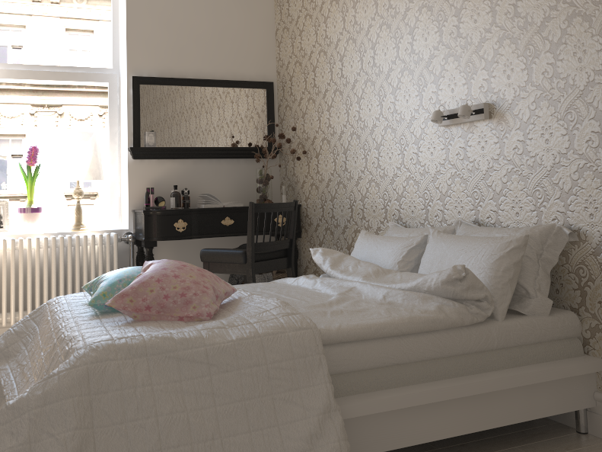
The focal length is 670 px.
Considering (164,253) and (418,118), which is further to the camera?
(164,253)

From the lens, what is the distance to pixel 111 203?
471cm

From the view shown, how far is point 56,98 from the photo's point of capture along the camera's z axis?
4521 mm

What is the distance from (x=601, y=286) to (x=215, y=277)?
4.53ft

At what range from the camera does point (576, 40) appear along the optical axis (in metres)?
2.48

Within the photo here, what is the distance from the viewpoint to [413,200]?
349cm

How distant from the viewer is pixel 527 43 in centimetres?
270

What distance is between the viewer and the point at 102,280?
2500 mm

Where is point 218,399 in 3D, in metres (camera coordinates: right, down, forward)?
(-0.23, 0.47, 1.90)

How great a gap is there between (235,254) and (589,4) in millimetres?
2254

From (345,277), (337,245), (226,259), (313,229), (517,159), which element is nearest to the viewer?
(517,159)

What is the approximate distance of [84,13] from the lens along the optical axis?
4.61 m

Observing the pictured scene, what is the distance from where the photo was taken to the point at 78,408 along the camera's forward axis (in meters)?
1.74

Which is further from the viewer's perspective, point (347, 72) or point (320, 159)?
point (320, 159)

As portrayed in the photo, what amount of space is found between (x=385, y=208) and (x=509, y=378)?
154cm

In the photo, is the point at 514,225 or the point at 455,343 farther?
the point at 514,225

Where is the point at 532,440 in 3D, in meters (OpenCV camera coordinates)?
(0.82, 0.75, 2.55)

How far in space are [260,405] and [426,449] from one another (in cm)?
83

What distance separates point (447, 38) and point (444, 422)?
69.4 inches

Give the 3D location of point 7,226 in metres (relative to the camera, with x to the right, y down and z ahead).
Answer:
(-1.88, 0.01, 4.26)

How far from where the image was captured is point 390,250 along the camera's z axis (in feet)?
10.2

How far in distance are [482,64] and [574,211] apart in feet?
2.59

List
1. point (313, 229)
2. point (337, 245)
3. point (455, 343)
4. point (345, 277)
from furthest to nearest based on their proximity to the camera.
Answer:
point (313, 229) > point (337, 245) > point (345, 277) > point (455, 343)
